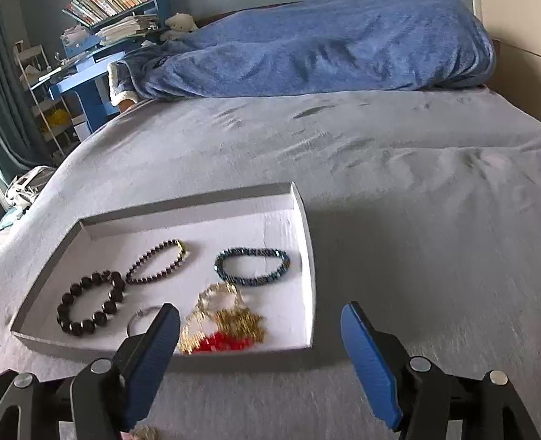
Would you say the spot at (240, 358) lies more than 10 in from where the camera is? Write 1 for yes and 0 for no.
0

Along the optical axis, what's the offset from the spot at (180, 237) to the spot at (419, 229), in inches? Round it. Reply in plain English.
My estimate is -2 in.

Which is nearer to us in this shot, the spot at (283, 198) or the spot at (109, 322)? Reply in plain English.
The spot at (109, 322), by the look of it.

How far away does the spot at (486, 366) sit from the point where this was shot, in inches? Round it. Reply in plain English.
The camera is 6 in from the spot at (486, 366).

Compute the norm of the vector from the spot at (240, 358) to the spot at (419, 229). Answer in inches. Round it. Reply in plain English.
Roughly 9 in in a straight line.

